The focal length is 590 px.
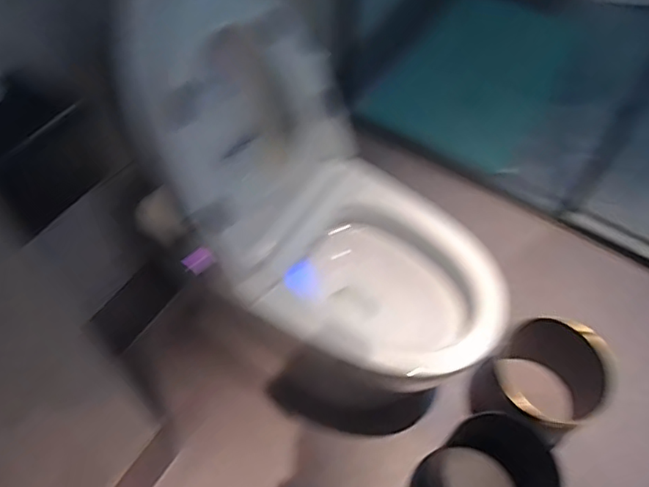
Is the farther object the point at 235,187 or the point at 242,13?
the point at 235,187

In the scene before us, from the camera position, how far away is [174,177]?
0.928 metres

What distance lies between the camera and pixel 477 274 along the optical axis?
115.4 cm

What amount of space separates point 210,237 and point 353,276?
38.4 centimetres

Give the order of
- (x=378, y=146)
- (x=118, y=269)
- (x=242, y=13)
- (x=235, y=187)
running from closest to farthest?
(x=242, y=13) → (x=235, y=187) → (x=118, y=269) → (x=378, y=146)

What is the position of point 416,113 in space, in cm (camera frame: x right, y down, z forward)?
(28.0, -39.8, 179.3)

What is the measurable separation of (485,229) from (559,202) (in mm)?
262

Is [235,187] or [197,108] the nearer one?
[197,108]

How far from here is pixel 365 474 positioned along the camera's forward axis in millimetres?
1358

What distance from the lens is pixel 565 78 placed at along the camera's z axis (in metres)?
1.824

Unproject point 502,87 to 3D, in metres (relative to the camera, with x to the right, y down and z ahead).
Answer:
(0.558, -0.488, 1.838)

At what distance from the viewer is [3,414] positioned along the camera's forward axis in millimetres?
1150

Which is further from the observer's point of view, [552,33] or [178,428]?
[552,33]

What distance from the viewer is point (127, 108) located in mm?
841

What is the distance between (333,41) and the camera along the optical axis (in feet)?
5.539

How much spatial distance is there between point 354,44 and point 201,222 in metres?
0.948

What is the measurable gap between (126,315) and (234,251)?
40.9 centimetres

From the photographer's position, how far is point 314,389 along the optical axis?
4.536 feet

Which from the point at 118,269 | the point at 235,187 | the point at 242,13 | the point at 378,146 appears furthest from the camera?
the point at 378,146

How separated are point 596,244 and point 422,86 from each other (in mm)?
683

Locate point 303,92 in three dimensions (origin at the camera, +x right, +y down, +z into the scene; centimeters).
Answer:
(-3.8, -27.9, 107.9)

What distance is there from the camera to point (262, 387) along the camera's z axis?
4.515ft

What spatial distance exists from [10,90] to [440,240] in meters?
0.795
